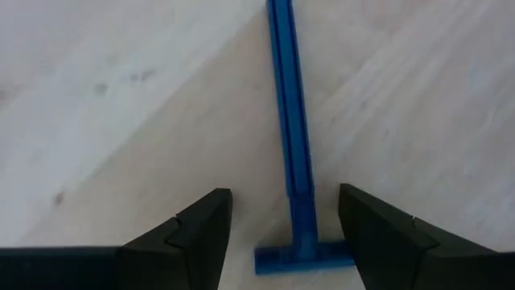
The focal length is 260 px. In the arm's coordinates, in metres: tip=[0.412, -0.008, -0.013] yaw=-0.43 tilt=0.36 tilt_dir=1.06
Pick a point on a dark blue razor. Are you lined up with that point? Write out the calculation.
Dark blue razor: pixel (293, 138)
Spot straight below the gripper: (283, 193)
Error right in the picture ~ 0.003 m
Error up in the picture ~ 0.022 m
Picture right, in the arm's axes = (cos(yaw), sin(yaw)) = (cos(-0.43), sin(-0.43)) = (0.909, -0.417)
Picture up, in the arm's axes = (-sin(yaw), cos(yaw)) = (0.417, 0.909)
Move = error right * picture right + error up * picture up = 0.003 * (0.909, -0.417) + 0.022 * (0.417, 0.909) = (0.012, 0.019) m
Target = tip + move = (0.412, -0.008) + (0.012, 0.019) = (0.424, 0.011) m
Distance to move = sqrt(0.012**2 + 0.019**2) = 0.022 m
Lined up (within 0.02 m)? 0.022 >= 0.02, so no
